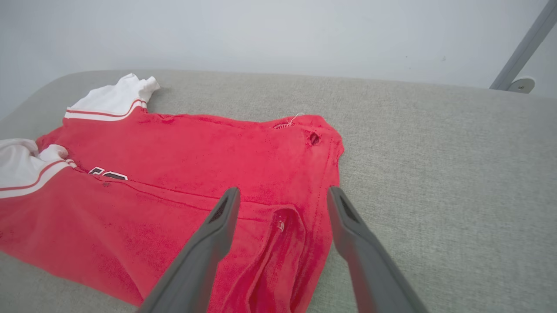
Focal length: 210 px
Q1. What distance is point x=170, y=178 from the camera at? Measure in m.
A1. 0.236 metres.

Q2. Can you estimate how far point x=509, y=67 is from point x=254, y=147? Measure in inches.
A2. 20.2 inches.

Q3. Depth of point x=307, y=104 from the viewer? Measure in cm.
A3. 29.0 centimetres.

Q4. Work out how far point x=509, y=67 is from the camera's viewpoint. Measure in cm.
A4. 38.2 centimetres.

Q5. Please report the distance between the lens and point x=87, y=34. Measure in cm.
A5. 57.6 centimetres.

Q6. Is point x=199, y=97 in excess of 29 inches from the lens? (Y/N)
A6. N.

